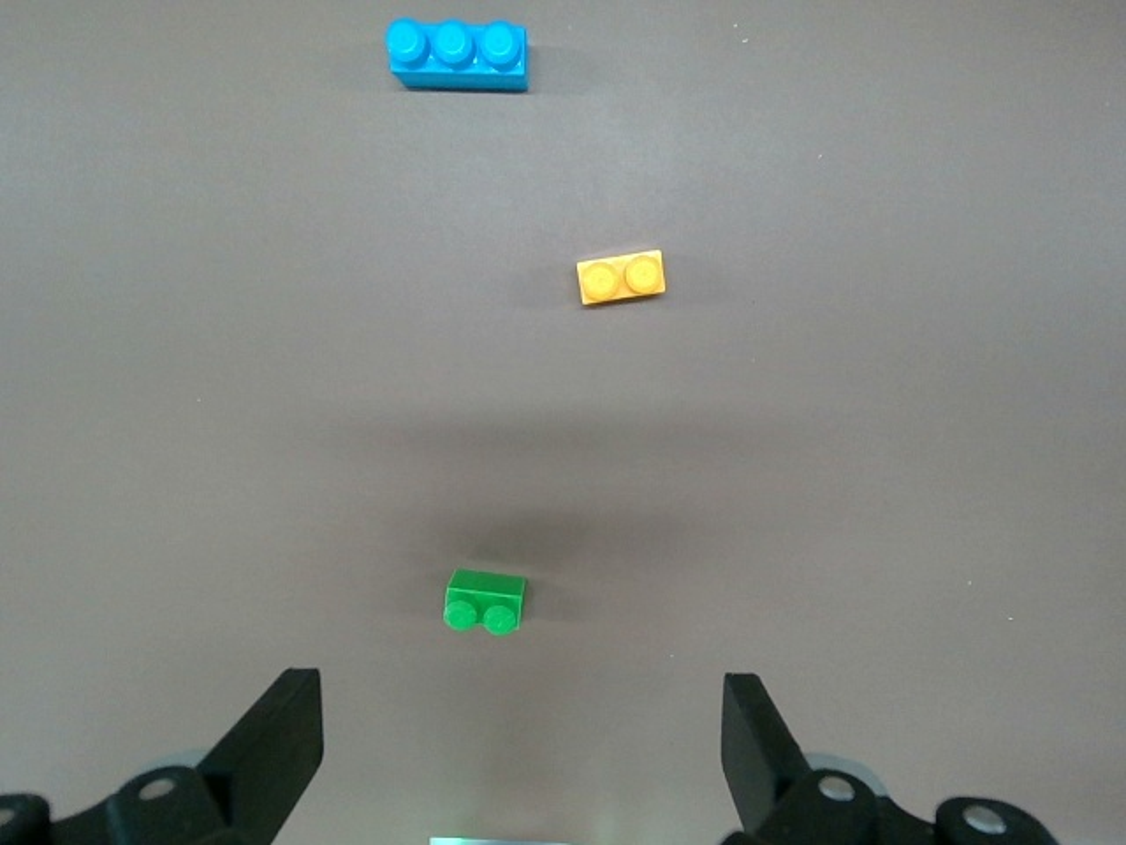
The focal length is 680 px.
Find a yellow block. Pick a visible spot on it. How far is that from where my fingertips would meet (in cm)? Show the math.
Where the fingertips would meet: pixel (525, 688), depth ≈ 16.4 cm
Yellow block: pixel (623, 277), depth ≈ 51.1 cm
Ahead = object depth − fingertip depth = 51.1 − 16.4 = 34.7 cm
Right of the fingertips ≈ 5.2 cm
Down from the fingertips ≈ -17.7 cm
Total distance = √(ahead² + right² + down²) = √(34.7² + 5.2² + (-17.7)²) = 39.3 cm
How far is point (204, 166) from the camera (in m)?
0.50
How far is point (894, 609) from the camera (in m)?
0.58
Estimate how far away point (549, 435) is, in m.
0.55
